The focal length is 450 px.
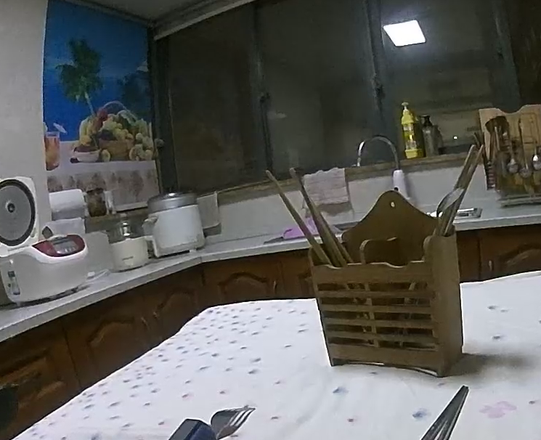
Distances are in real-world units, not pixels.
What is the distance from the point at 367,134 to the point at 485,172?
2.321 feet

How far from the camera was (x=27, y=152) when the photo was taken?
1.70 meters

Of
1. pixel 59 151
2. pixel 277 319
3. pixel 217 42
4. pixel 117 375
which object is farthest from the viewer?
pixel 217 42

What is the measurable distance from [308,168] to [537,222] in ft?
4.27

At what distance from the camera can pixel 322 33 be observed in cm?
227.8

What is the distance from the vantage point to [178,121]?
2.69 metres

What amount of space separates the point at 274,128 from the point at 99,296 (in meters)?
1.43

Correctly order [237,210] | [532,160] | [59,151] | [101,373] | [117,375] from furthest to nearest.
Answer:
[237,210] > [59,151] > [532,160] > [101,373] > [117,375]

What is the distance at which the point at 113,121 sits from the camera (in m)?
2.38

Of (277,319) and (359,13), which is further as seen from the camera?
(359,13)

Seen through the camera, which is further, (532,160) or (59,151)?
(59,151)

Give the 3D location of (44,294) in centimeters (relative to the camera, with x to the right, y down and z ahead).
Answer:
(-74.3, 19.7, 129.9)

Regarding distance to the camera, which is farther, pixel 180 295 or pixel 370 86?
pixel 370 86

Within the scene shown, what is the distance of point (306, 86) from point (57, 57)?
1.34 m

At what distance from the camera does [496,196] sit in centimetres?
172.7

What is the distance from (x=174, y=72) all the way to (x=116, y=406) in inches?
99.73

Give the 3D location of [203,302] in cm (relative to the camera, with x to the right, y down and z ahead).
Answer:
(-27.7, 32.0, 178.2)

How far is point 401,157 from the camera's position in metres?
2.06

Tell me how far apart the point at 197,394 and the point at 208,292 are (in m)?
1.34

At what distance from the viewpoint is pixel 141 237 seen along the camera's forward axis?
1.84 metres

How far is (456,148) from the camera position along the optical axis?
1.92 meters

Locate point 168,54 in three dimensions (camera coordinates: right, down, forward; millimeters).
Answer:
(-705, -1061, 2716)

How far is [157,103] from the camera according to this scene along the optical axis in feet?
8.87
